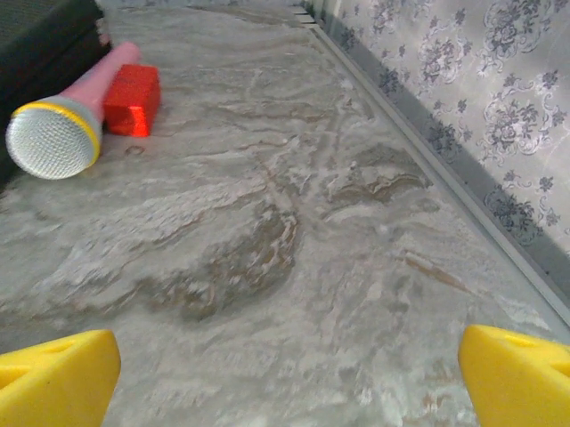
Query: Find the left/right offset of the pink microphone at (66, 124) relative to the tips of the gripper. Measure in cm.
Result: Left 14.2 cm
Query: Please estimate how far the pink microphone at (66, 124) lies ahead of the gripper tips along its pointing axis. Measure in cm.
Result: Around 15.6 cm
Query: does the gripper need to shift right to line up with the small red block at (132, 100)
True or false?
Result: False
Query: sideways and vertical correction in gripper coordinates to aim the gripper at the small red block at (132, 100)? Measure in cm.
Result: Left 11.9 cm, up 3.8 cm
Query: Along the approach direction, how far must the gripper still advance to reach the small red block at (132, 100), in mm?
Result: Around 210 mm
